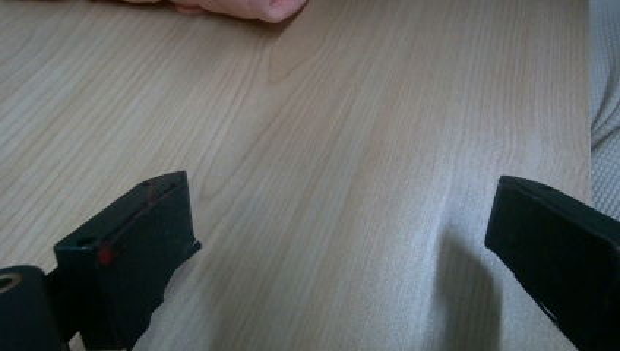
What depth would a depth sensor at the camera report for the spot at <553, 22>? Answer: 15.0 centimetres
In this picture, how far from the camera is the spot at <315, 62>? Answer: 14.3 centimetres
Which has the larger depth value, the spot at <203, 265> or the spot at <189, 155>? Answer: the spot at <189, 155>
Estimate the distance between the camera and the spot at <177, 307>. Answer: 9.5 centimetres
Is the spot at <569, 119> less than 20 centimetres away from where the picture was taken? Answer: yes
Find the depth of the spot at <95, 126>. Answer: 13.0 centimetres
